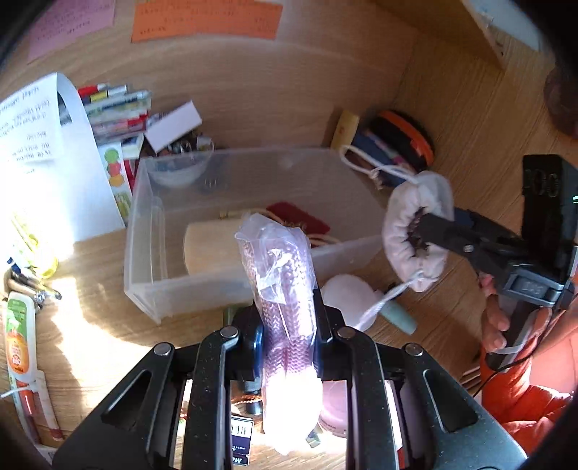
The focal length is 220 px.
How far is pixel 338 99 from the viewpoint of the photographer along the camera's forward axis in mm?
319

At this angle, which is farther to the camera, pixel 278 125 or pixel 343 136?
pixel 343 136

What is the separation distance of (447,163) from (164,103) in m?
0.530

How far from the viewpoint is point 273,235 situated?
0.094m

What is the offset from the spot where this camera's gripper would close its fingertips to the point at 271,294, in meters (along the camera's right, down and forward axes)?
(-0.007, -0.011, -0.043)

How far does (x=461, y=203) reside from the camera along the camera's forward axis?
1.158 ft

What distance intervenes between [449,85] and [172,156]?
1.753 ft

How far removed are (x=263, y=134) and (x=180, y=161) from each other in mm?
161

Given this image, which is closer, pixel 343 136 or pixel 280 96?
pixel 280 96

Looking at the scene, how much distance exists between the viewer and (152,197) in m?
0.243

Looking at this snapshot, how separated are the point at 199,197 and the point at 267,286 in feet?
0.761

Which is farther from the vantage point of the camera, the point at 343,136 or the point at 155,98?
the point at 343,136

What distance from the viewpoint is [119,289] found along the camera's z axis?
20.4 cm

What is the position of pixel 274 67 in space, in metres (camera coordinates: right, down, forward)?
(-0.022, -0.243, 0.253)

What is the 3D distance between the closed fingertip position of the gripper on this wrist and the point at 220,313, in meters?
0.129

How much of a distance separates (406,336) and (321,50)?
1.402ft

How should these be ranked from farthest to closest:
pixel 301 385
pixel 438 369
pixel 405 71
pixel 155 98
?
1. pixel 405 71
2. pixel 155 98
3. pixel 301 385
4. pixel 438 369

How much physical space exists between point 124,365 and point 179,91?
1.164ft

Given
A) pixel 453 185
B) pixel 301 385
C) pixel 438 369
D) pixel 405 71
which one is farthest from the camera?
pixel 453 185

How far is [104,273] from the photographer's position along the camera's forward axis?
20.7 centimetres

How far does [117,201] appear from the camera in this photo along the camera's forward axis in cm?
21.0

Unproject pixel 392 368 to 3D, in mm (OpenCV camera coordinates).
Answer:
(37, 48, 62)

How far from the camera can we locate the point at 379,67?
0.895 ft

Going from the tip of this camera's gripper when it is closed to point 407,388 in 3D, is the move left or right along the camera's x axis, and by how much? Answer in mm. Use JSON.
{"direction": "right", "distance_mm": 38}

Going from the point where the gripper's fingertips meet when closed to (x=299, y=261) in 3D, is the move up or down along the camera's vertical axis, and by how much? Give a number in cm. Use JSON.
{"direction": "up", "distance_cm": 2.3}

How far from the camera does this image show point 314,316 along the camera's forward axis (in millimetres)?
87

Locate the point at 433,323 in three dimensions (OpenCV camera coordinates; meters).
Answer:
(0.218, 0.134, 0.265)
